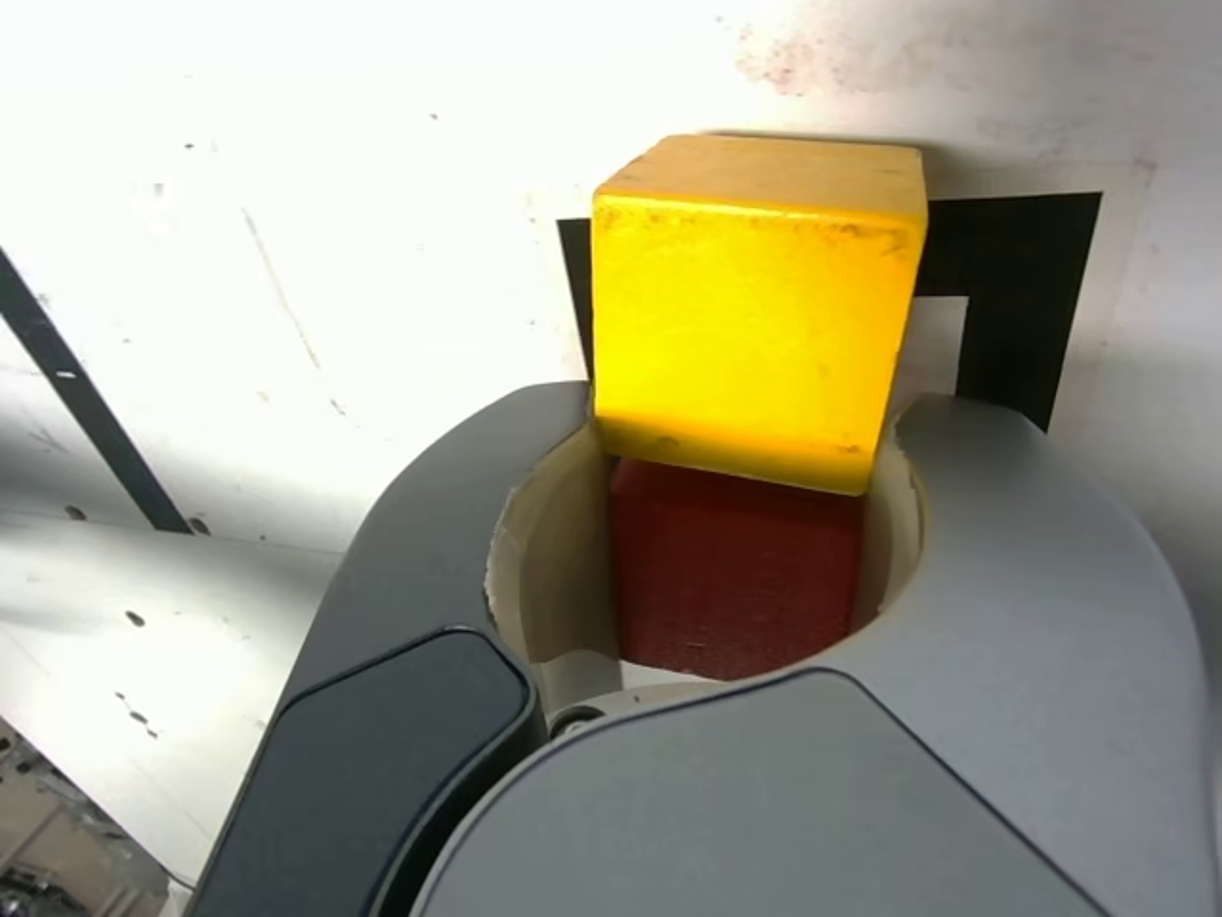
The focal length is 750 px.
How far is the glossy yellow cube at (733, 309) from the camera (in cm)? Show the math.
Real size ~ 4.0 cm
Edge pixels: (595, 300), (903, 322)
Size in pixels = sqrt((903 - 595)**2 + (322 - 300)**2) = 309 px
Depth = focal length * real size / size in pixels = 750 * 4.0 / 309 = 9.7 cm
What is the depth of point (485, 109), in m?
0.144
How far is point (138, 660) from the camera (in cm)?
36.5
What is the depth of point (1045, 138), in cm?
12.0
